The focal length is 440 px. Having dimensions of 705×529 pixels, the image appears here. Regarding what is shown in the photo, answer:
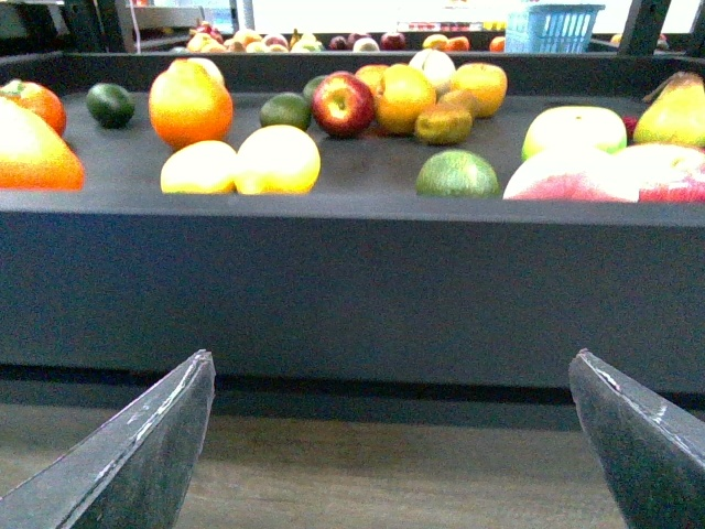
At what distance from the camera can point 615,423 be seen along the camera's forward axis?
8.5 centimetres

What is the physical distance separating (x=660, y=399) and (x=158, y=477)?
92 millimetres

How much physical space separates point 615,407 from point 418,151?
475mm

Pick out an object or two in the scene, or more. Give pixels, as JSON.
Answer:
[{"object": "shelf", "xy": [353, 287]}]

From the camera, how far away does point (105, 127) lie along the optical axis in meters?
0.63

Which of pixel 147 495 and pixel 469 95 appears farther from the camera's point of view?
pixel 469 95

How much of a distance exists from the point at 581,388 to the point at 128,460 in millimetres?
91

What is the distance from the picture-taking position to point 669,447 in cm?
7.2

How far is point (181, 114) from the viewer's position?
494mm

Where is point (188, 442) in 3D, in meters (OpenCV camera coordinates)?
(-0.033, 0.035, 0.087)

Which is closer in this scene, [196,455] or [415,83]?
[196,455]

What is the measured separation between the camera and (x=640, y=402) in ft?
0.26

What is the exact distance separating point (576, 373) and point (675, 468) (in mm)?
29

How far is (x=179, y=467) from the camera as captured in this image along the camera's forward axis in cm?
8.4

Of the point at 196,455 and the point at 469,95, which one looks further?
the point at 469,95

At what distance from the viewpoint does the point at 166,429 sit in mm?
78

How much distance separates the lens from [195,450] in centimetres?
9.1

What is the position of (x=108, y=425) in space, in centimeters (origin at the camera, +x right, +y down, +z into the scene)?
(-4.1, 2.6, 7.3)
